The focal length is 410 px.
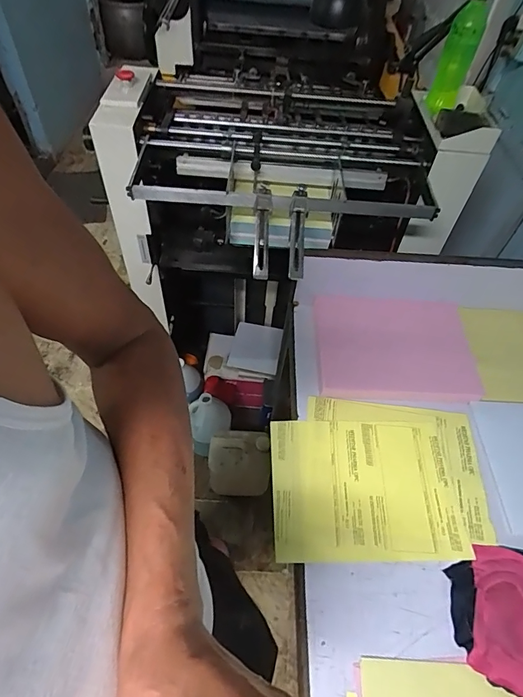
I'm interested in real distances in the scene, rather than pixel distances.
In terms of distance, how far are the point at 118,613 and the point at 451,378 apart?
64.7 cm

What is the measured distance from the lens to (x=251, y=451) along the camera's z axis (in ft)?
3.946

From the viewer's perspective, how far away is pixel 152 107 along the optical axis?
98.0 centimetres

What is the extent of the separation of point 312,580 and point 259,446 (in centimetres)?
67.9

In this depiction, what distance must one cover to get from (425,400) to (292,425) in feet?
0.794

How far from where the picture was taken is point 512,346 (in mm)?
783

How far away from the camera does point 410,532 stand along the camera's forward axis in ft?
1.945

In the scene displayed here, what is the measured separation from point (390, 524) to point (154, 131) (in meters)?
0.902

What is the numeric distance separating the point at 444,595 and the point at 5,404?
0.600m

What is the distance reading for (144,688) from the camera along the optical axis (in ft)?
0.659

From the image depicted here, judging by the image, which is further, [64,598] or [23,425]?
[64,598]

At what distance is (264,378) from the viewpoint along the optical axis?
1438 millimetres

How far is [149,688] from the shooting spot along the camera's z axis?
0.657 feet

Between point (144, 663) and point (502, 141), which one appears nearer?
point (144, 663)

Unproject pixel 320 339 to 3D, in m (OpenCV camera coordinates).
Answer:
(0.108, -0.016, 0.758)

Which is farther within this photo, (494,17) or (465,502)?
(494,17)

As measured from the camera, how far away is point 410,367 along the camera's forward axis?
0.721 m

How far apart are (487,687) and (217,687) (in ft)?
1.559

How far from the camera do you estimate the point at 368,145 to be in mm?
935

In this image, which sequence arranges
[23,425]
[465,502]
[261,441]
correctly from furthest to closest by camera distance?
[261,441], [465,502], [23,425]

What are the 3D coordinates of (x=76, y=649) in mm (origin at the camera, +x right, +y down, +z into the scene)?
(-94, 153, 208)

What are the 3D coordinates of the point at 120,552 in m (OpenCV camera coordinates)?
(-0.088, 0.127, 0.256)

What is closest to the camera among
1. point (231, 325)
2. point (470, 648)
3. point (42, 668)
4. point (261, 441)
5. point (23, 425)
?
point (23, 425)
